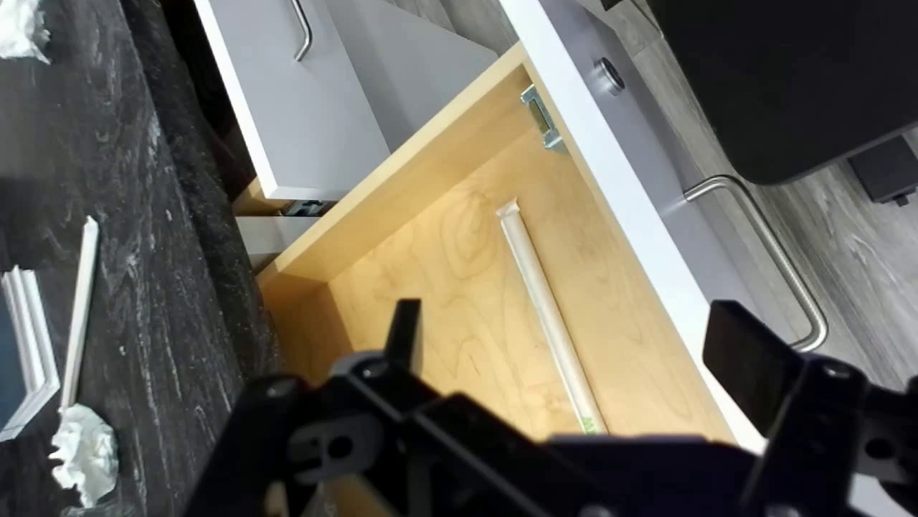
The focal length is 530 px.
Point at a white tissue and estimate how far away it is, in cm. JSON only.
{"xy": [84, 442], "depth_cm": 50.5}
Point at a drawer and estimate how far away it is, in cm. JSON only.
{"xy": [406, 241], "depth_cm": 48.3}
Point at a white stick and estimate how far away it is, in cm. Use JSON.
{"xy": [511, 221], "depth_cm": 41.1}
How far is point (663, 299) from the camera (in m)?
0.26
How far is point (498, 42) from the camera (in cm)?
126.9
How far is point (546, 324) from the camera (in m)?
0.40
